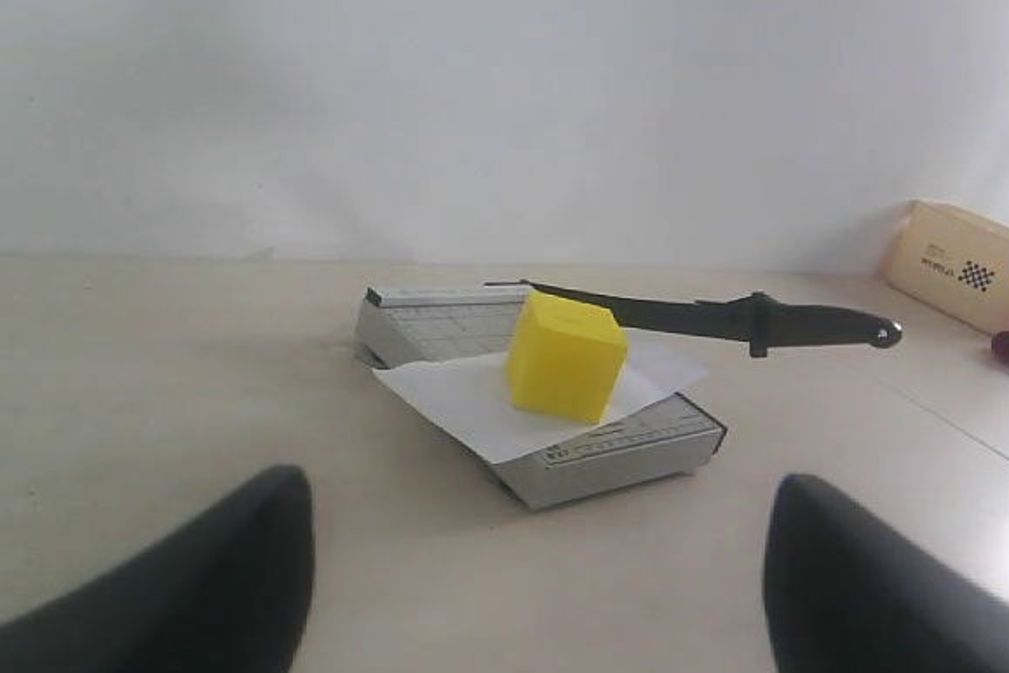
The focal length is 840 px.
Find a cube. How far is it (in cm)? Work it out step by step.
Location: (567, 356)
Endpoints: (552, 416), (581, 302)
Size in the image = √((581 - 552)² + (416 - 302)²) = 118 px
True size ≈ 8.0 cm
Distance = focal length · true size / size in the image = 840 · 8.0 / 118 = 56.9 cm
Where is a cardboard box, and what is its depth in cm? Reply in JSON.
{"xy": [978, 264], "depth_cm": 136.0}
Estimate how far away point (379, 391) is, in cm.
58.7
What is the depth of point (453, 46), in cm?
72.9
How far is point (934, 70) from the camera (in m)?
1.214
